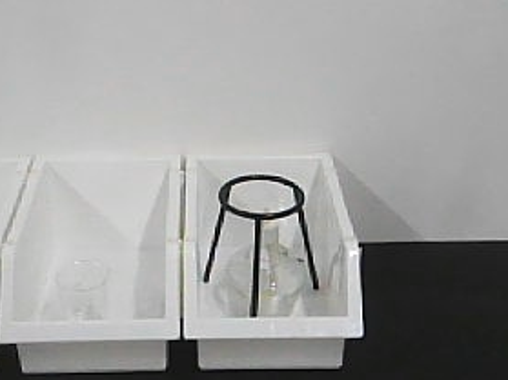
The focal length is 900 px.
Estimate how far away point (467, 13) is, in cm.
89.5
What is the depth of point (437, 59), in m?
0.91
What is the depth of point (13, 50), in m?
0.89
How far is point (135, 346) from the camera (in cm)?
78.0
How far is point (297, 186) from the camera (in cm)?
94.8
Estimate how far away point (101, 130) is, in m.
0.94
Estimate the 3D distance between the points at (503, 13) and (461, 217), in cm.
22.9
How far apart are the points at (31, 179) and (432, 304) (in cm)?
42.5
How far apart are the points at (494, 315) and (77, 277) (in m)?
0.42
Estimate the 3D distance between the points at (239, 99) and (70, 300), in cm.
26.6
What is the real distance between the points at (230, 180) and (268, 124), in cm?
7.2
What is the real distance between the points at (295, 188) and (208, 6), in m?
0.21
